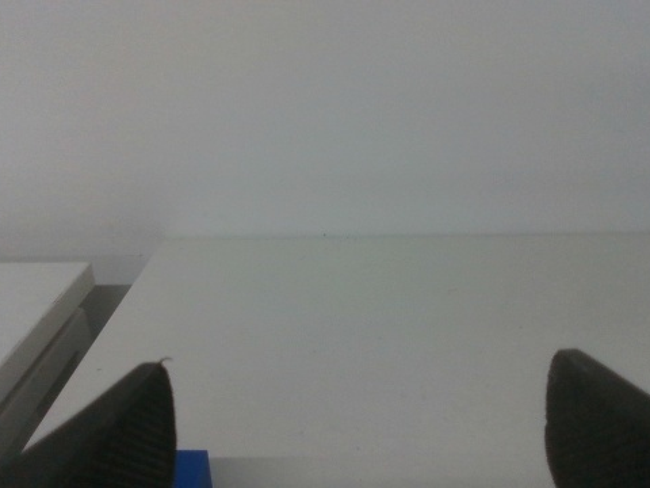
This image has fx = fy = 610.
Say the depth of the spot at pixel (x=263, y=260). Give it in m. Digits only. 0.605
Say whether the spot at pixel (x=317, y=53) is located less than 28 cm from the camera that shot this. No
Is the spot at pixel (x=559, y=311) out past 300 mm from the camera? Yes
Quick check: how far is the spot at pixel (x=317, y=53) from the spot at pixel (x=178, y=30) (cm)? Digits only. 12.9
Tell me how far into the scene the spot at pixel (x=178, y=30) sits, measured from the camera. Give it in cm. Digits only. 56.8
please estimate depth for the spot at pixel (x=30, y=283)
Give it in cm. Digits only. 57.3
